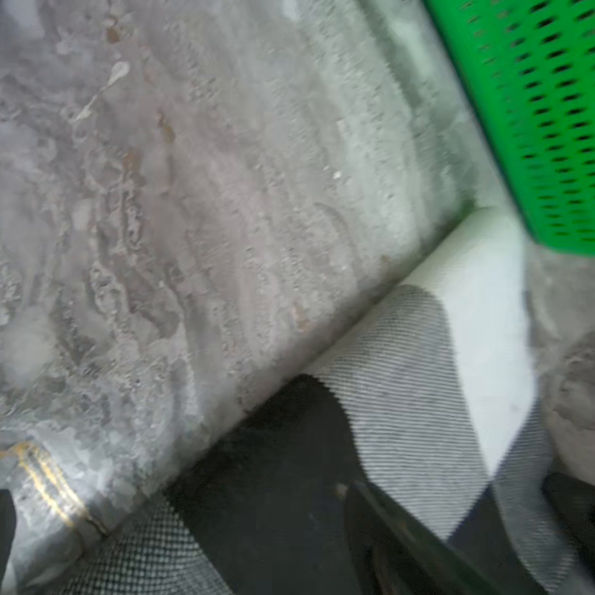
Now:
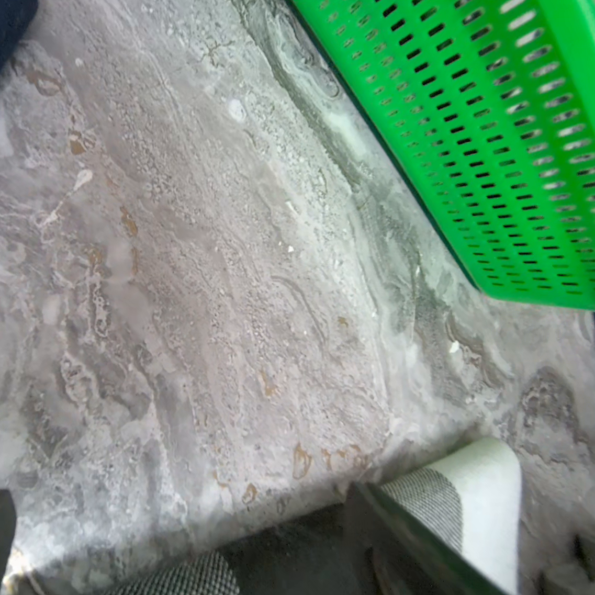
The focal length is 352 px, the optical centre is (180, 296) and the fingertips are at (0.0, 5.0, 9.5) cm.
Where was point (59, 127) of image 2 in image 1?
[94, 8]
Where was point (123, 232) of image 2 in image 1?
[159, 137]
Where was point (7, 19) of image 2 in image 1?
out of view
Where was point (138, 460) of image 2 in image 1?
[165, 378]
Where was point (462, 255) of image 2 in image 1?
[526, 201]
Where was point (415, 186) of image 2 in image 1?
[483, 116]
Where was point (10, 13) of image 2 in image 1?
out of view
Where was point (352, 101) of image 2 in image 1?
[424, 8]
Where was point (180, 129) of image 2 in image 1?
[227, 23]
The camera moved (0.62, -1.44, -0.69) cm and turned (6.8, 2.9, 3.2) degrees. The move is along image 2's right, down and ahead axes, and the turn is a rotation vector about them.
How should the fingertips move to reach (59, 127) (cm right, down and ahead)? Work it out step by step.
In image 1: (94, 8)
Lens distortion: small
With the camera's turn undone = (94, 8) rotated by (-6.8, -2.9, -3.2) degrees = (69, 74)
Parallax in y = 74 - 127 = -53 px
Pixels from centre = 74 - 296 = -222 px
Depth = (focal length * move down - pixels from centre * move ahead) / parallax = (352 * (-1.44) - (-222) * (-0.69)) / (-53) = (-506.88 - 153.18) / (-53) = -660.06 / (-53) = 12.5 cm
Right of the camera: about -4.3 cm
Down from the camera: about -5.6 cm
Offset = (right, down, depth) - fingertips = (-4.3, -5.6, 12.5) - (0.0, 5.0, 9.5) = (-4.3, -10.6, 3.0) cm
Is that point where the fingertips would close? no
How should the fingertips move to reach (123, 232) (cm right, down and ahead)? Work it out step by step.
In image 1: (159, 137)
Lens distortion: small, but non-square pixels can throw off triangulation
Depth: about 14.3 cm
Right of the camera = (x - centre x) * depth / focal length = (123 - 180) * 14.3 / 352 = -2.3 cm
Down from the camera = (y - centre y) * depth / focal length = (232 - 296) * 14.3 / 352 = -2.6 cm
Offset = (right, down, depth) - fingertips = (-2.3, -2.6, 14.3) - (0.0, 5.0, 9.5) = (-2.3, -7.6, 4.8) cm
Is that point where the fingertips would close? no
